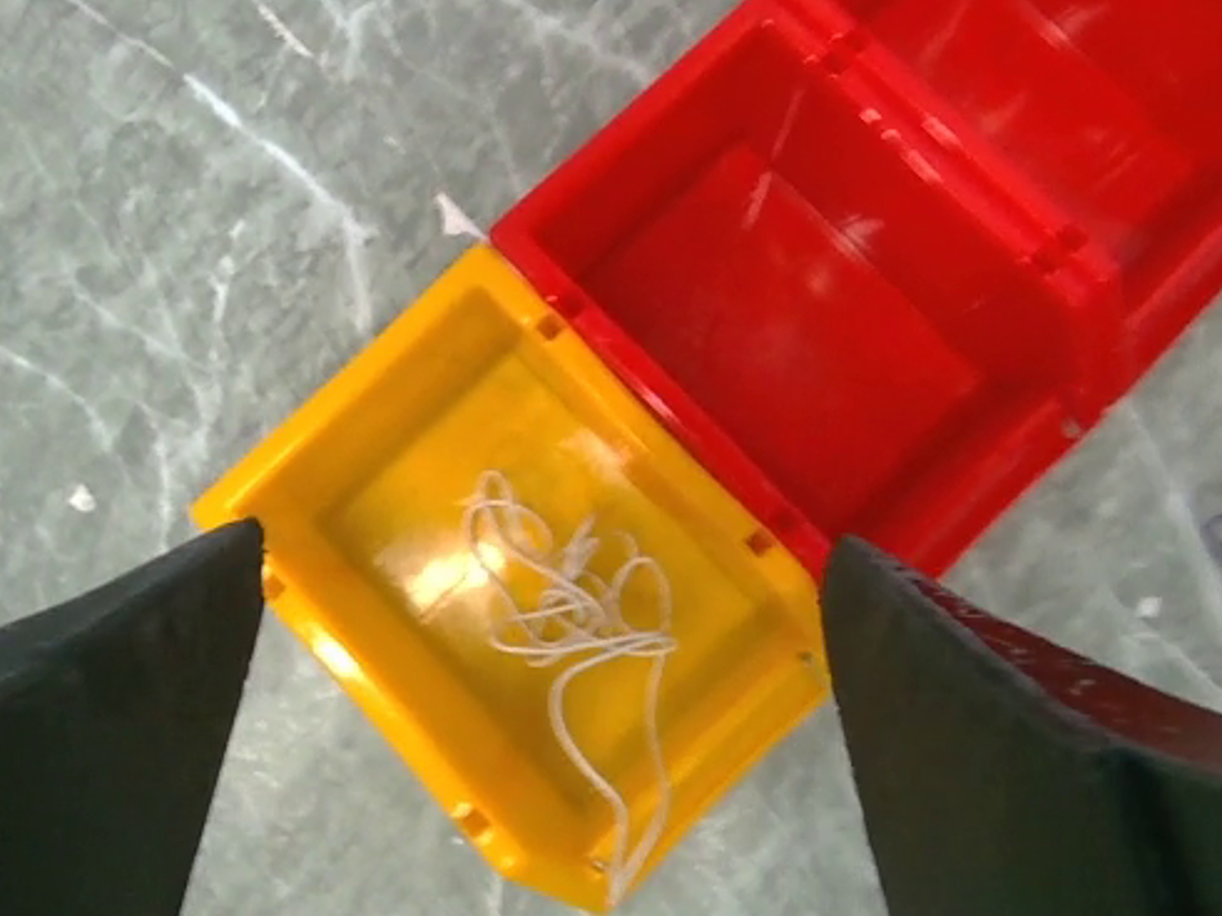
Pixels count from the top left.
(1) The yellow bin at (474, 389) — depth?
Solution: 36.4 centimeters
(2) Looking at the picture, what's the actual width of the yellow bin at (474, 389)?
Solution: 11.7 centimeters
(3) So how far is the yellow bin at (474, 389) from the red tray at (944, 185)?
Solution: 17.6 centimeters
